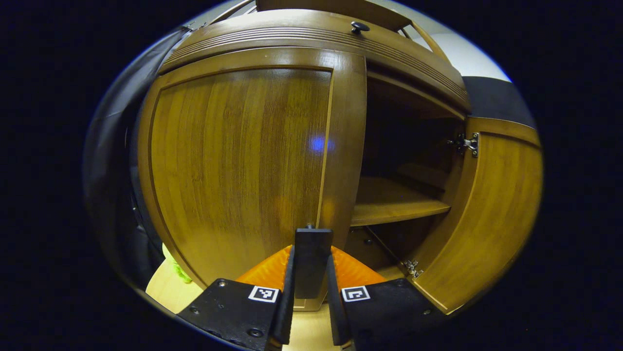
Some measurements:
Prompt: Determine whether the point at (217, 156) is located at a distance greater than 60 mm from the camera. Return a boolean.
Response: true

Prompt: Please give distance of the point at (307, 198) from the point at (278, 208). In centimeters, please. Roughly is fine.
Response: 4 cm

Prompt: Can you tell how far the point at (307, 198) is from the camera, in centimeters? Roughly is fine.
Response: 17 cm

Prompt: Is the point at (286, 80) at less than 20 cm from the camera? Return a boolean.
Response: true

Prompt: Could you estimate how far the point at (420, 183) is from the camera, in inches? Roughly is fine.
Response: 14 in

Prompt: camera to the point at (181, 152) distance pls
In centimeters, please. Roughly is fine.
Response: 14 cm

